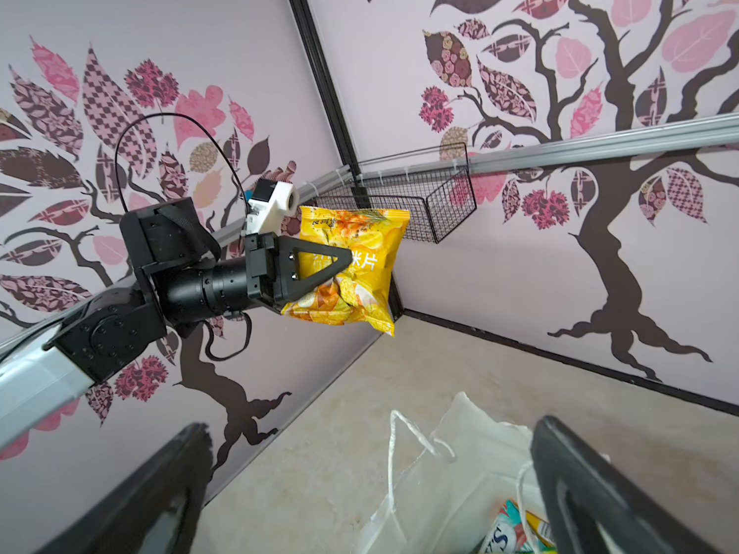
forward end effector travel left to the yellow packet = 0.233 m
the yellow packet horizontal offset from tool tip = Left by 0.019 m
